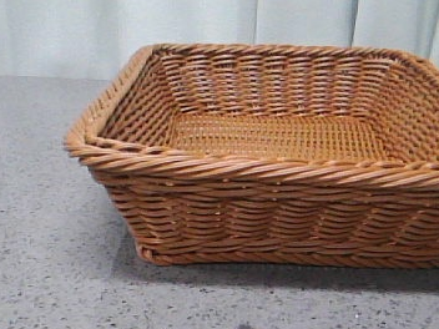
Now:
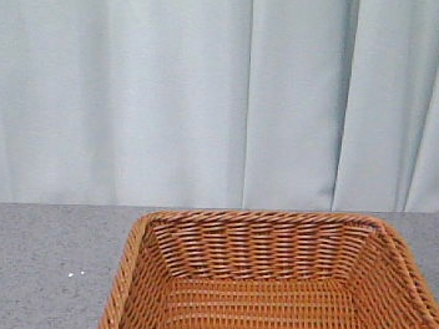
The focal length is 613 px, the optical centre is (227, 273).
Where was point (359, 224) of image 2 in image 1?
[380, 56]
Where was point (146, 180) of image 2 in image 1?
hidden
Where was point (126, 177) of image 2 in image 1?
[131, 47]
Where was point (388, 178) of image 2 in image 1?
[406, 45]
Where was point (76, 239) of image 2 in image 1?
[79, 98]
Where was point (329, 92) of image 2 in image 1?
out of view
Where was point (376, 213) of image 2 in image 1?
hidden
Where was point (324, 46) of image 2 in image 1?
out of view
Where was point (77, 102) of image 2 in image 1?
out of view
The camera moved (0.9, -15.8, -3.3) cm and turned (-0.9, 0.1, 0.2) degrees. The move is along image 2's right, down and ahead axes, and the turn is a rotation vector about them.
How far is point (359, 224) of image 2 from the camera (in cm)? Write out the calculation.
In image 1: (380, 56)
Lens distortion: small
Corrected for the turn = (380, 56) rotated by (0.9, -0.1, -0.2) degrees = (379, 45)
Shift in y = 45 - 224 = -179 px
Pixels from centre = 45 - 273 = -228 px
Depth = (focal length * move down - pixels from centre * move ahead) / shift = (613 * (-15.8) - (-228) * (-3.3)) / (-179) = (-9685.4 - 752.4) / (-179) = -10437.8 / (-179) = 58.3 cm
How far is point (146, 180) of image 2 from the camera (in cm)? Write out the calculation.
In image 1: hidden, so can't triangulate
Depth by eye ~ 75.0 cm
